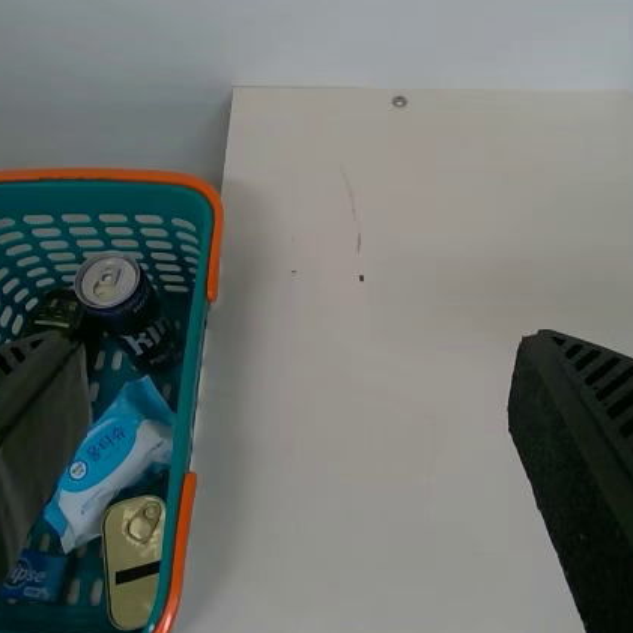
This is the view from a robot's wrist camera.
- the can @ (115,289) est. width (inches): 2
